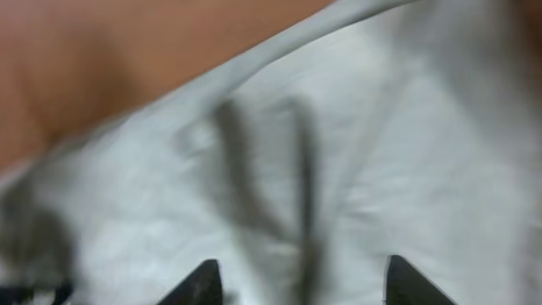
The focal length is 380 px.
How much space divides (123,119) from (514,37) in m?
0.306

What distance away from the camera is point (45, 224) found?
0.385 meters

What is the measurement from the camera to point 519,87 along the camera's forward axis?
20.6cm

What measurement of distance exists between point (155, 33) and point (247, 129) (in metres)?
0.126

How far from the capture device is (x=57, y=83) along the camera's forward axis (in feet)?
1.268

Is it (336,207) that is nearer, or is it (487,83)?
(487,83)

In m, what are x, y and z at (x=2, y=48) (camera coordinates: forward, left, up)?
(0.429, 0.288, 0.113)

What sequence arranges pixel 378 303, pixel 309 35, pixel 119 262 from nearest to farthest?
pixel 378 303 < pixel 309 35 < pixel 119 262

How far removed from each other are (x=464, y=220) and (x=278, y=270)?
0.130m

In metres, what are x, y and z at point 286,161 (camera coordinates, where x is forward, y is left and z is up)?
(0.271, -0.012, -0.006)

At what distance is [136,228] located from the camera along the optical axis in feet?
1.093

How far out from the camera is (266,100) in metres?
0.280

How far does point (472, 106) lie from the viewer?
0.711 ft

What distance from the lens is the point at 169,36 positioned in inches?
12.77

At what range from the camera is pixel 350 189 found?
24.9cm

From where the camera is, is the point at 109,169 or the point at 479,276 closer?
the point at 479,276

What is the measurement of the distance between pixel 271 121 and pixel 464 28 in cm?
14.1

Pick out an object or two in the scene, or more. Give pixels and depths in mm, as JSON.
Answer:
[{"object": "cloth", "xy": [316, 175], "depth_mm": 260}]
